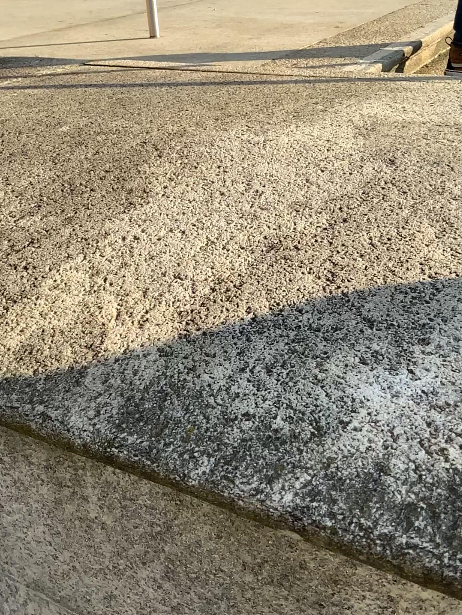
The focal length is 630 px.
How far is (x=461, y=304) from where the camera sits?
62cm

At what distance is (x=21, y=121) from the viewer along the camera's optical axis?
4.41 ft

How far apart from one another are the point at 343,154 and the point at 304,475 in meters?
0.69

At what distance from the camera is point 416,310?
0.61 m

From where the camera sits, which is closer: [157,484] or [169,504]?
[157,484]

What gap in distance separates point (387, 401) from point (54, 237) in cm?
52

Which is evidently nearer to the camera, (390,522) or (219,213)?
(390,522)

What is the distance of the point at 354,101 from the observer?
136cm

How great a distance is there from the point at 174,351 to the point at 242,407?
0.34 ft

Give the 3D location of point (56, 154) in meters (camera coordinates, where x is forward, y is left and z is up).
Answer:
(1.14, 0.31, 0.27)

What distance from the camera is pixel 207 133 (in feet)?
3.88

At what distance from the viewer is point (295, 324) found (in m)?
0.61

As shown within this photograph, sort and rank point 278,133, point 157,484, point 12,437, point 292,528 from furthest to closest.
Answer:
point 278,133 > point 12,437 > point 157,484 > point 292,528

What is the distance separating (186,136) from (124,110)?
0.94 ft

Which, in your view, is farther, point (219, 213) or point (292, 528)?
point (219, 213)

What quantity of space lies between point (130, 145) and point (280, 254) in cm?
53

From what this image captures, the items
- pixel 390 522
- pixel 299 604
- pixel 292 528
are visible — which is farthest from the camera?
pixel 299 604

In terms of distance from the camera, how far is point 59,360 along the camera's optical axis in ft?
1.96

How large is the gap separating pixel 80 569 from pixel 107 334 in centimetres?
47

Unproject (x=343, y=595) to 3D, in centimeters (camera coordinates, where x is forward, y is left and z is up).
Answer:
(64, -12, -30)

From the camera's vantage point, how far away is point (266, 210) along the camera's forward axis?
2.79 feet

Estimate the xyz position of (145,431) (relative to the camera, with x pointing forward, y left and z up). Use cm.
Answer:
(50, 7, -10)

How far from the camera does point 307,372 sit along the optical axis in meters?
0.55
